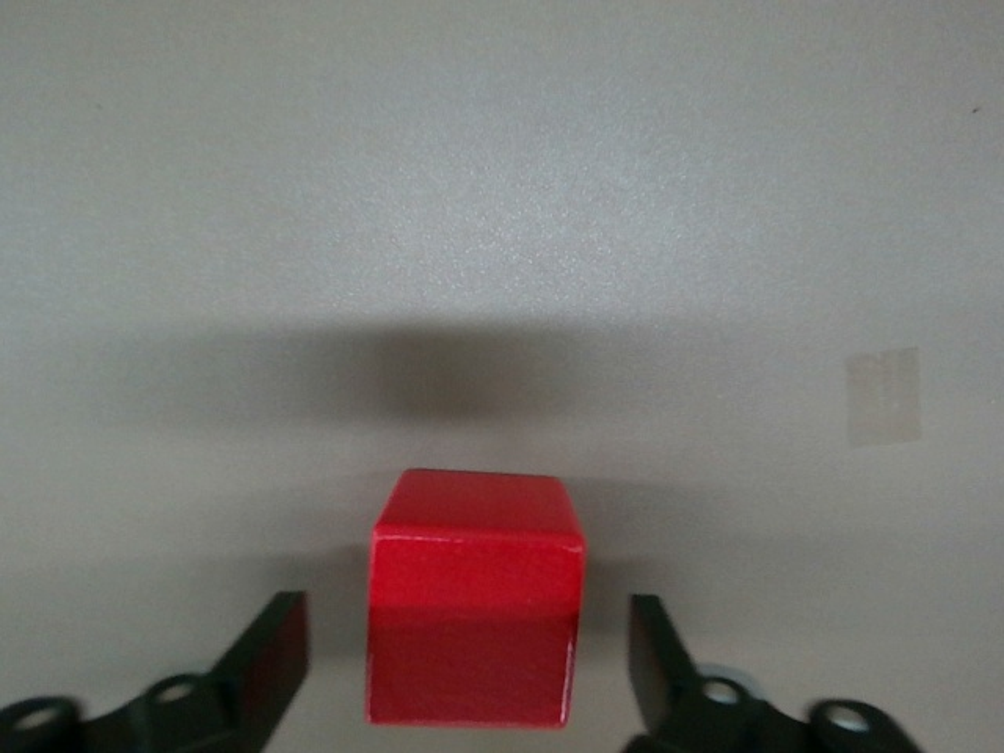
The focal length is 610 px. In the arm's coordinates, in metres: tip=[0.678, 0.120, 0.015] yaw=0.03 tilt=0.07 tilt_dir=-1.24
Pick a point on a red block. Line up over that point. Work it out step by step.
Red block: pixel (477, 595)
Spot straight below the gripper: (468, 613)
Offset right in the picture ≈ 0.003 m
Offset up in the picture ≈ 0.016 m
Picture right, in the arm's axes = (cos(yaw), sin(yaw)) = (cos(0.03), sin(0.03)) = (1.000, 0.030)
Picture up, in the arm's axes = (-sin(yaw), cos(yaw)) = (-0.030, 1.000)
Move = offset right × picture right + offset up × picture up = 0.003 × (1.000, 0.030) + 0.016 × (-0.030, 1.000) = (0.003, 0.016) m
New position = tip + move = (0.678, 0.120) + (0.003, 0.016) = (0.681, 0.136) m
Length of the move = √(0.003² + 0.016²) = 0.016 m
Lined up before the move (within 0.02 m)? 0.016 < 0.02, so yes
